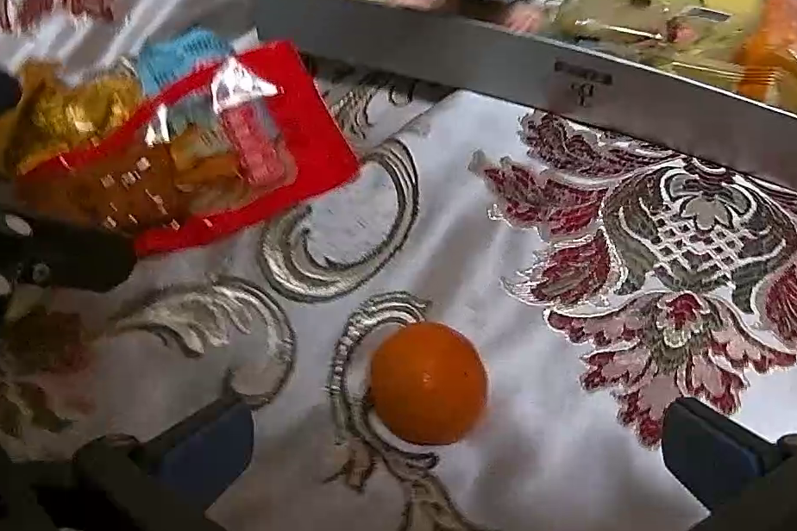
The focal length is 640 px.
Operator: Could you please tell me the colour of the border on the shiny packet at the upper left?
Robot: Bright red
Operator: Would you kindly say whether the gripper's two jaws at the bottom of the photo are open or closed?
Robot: The gripper's jaws are open, with a wide gap between them.
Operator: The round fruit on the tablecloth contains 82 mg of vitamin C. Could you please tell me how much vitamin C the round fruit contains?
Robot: 82 mg
Operator: Determine whether the small orange at x=427, y=382 is wider than 20mm. Return JSON.
Robot: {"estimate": true}
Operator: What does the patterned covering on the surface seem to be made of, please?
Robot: It seems to be made of woven fabric with a slight sheen.
Operator: Tell me how far it is between the small orange at x=427, y=382 and the orange packet at x=796, y=46. [mm] Return JSON.
Robot: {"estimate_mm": 208}
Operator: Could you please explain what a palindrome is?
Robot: A palindrome is a word or phrase that reads the same forwards and backwards, such as "level".
